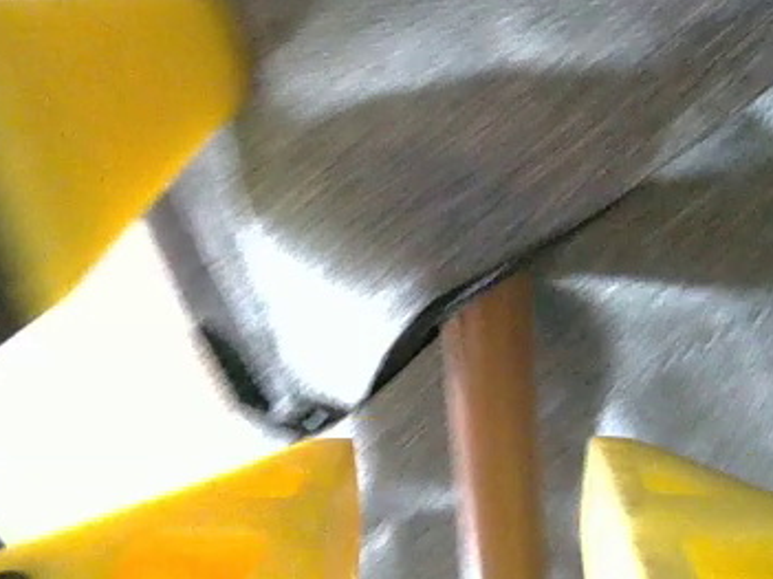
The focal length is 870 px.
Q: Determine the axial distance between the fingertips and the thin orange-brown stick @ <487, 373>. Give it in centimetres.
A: 1.8 centimetres from the fingertips.
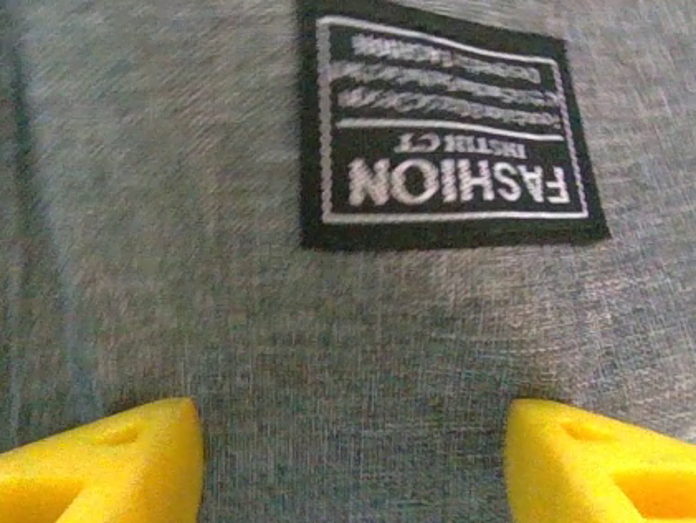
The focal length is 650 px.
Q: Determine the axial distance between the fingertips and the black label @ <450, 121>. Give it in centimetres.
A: 3.6 centimetres from the fingertips.
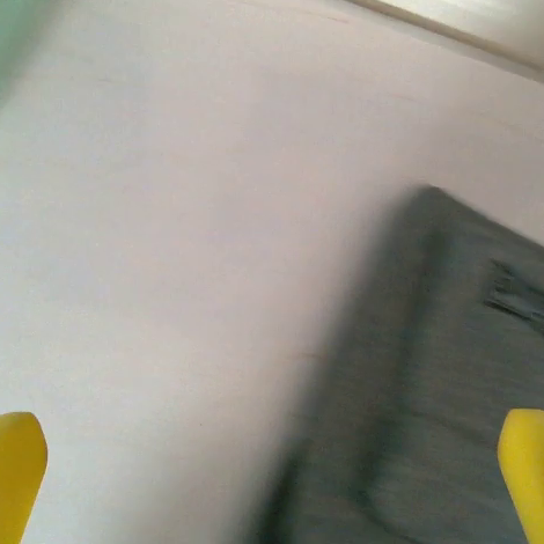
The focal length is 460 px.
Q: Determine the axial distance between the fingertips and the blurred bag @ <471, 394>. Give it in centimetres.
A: 12.2 centimetres from the fingertips.
